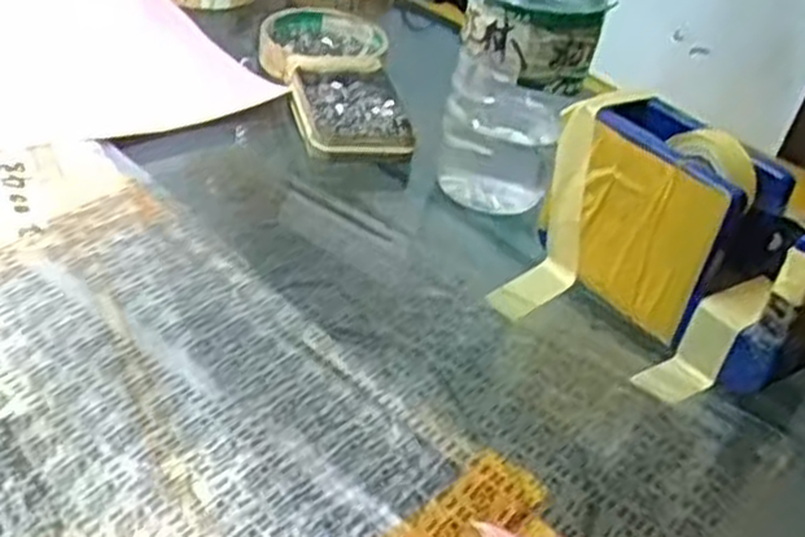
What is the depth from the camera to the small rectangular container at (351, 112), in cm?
57.8
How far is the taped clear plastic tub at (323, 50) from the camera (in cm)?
65.1
